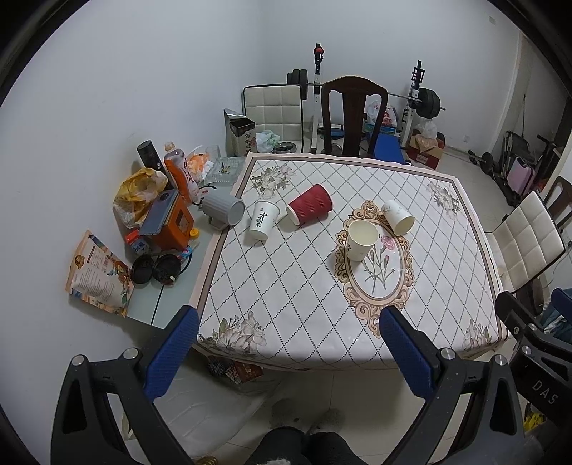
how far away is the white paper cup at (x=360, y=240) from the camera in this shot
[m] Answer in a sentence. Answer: The white paper cup at (x=360, y=240) is at a depth of 0.485 m.
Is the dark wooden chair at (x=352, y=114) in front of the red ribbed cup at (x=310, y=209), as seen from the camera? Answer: no
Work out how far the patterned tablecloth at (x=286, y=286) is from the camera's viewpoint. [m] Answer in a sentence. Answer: The range from the camera to the patterned tablecloth at (x=286, y=286) is 0.521 m.
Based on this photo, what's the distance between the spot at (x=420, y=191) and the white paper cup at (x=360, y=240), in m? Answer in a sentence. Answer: The spot at (x=420, y=191) and the white paper cup at (x=360, y=240) are 0.429 m apart.
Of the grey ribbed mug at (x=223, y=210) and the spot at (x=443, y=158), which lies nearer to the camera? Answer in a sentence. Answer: Measured from the camera, the closer of the grey ribbed mug at (x=223, y=210) and the spot at (x=443, y=158) is the grey ribbed mug at (x=223, y=210).
